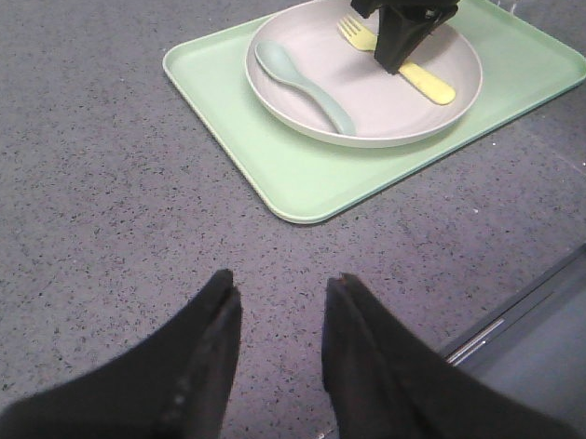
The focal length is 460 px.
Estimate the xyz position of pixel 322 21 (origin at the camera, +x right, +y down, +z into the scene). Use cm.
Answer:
(3.3, -21.8, 49.7)

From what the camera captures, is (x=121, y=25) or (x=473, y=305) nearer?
(x=473, y=305)

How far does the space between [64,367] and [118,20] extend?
1.328 ft

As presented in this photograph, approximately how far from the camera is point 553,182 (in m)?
0.38

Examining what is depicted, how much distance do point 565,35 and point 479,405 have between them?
1.881ft

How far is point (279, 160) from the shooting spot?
1.282 feet

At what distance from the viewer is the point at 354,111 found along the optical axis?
42.5 centimetres

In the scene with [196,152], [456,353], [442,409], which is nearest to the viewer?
[442,409]

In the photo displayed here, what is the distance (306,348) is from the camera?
298mm

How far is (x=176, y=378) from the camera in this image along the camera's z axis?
70 mm

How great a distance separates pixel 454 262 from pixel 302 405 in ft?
0.49

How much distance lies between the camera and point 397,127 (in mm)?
412

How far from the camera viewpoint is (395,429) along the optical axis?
7.5 cm

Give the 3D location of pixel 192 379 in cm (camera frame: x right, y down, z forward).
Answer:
(-1.5, 2.5, 7.2)

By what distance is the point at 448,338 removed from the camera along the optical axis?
0.995ft

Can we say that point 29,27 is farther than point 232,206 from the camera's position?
Yes

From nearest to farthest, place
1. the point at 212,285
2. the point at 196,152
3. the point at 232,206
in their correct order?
the point at 212,285
the point at 232,206
the point at 196,152

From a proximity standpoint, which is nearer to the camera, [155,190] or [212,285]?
[212,285]

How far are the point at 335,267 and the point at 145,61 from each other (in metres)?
0.31

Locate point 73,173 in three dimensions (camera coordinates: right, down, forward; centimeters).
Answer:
(-18.4, -3.9, 38.3)

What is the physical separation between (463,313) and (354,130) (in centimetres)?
17.5

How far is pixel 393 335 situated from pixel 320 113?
1.138 ft

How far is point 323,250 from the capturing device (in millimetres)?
341
